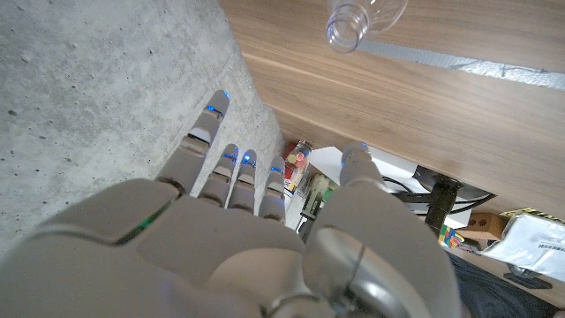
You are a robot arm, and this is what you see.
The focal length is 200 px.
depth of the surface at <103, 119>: 0.277 m
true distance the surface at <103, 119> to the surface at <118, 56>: 0.083 m
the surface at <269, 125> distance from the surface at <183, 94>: 0.372 m
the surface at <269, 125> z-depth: 0.709 m
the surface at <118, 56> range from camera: 0.265 m
